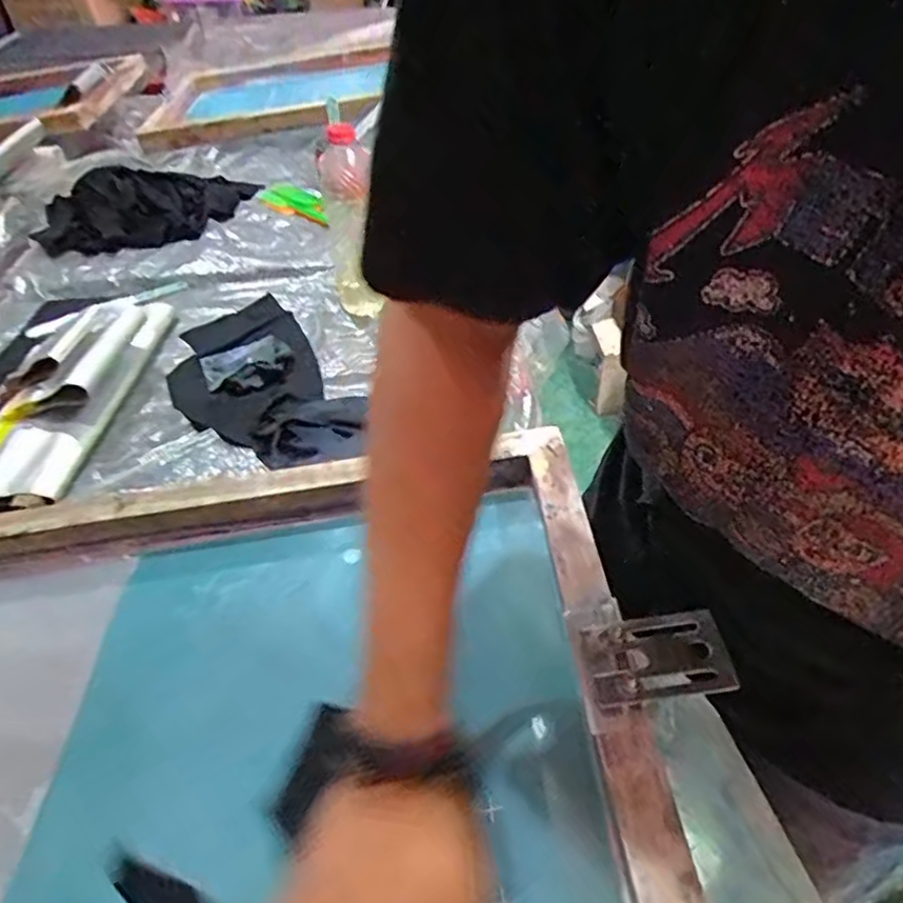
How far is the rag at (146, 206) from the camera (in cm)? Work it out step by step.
Endpoints: (45, 214), (263, 188)
Physical span ≈ 37.2 cm
Apparent span = √((263 - 45)² + (214 - 188)²) = 220 px
Focal length ≈ 640 px
Distance from the camera = focal length · physical span / apparent span = 640 · 37.2 / 220 = 108.2 cm
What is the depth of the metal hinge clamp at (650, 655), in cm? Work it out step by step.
Endpoints: (587, 669), (725, 646)
Physical span ≈ 8.3 cm
Apparent span = √((725 - 587)² + (669 - 646)²) = 140 px
Distance from the camera = focal length · physical span / apparent span = 640 · 8.3 / 140 = 37.9 cm
